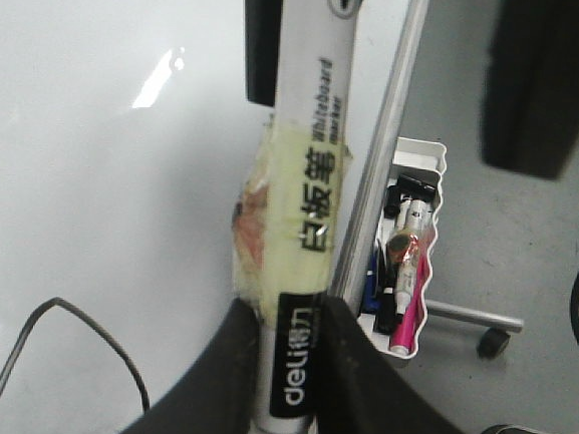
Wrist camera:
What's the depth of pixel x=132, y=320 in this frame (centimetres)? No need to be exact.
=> 20 cm
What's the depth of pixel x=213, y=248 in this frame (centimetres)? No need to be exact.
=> 23 cm
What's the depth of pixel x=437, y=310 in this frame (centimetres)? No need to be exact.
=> 116 cm
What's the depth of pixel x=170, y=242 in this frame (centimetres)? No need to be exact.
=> 21 cm
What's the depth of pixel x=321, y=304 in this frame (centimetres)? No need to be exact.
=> 11 cm
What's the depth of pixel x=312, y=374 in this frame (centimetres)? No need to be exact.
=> 11 cm
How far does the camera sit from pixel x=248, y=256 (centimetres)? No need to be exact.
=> 11 cm
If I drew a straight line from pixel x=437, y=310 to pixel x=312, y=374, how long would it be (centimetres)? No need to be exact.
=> 112 cm
